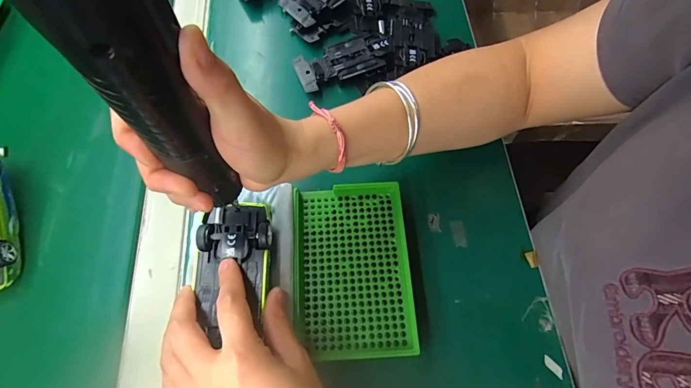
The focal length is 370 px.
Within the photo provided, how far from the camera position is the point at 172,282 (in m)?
0.317

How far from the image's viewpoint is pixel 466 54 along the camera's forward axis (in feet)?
0.982

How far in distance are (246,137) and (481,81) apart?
18.8 cm

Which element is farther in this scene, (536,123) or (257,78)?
(257,78)

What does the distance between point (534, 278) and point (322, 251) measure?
0.580 feet

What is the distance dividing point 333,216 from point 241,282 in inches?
4.02

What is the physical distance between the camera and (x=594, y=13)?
25.4 cm

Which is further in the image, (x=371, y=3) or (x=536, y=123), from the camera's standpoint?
(x=371, y=3)

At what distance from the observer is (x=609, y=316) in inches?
7.66

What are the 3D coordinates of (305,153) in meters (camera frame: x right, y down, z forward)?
(-0.024, -0.025, 0.230)

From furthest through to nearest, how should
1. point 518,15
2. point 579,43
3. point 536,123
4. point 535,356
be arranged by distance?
point 518,15 > point 536,123 > point 535,356 > point 579,43

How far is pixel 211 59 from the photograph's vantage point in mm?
154

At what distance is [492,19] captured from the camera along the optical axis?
761mm

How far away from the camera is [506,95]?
0.288m

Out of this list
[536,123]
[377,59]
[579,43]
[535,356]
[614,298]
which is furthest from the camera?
[377,59]

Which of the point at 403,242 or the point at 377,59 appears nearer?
the point at 403,242

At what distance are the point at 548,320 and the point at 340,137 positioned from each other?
220mm

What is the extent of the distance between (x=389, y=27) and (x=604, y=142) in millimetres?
244

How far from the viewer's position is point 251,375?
20.5 centimetres

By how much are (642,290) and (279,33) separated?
401mm

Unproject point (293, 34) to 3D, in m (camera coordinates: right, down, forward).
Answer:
(-0.058, -0.181, 0.421)

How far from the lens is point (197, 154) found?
198 mm

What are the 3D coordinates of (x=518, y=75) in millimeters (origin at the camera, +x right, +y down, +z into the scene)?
(132, -90, 284)
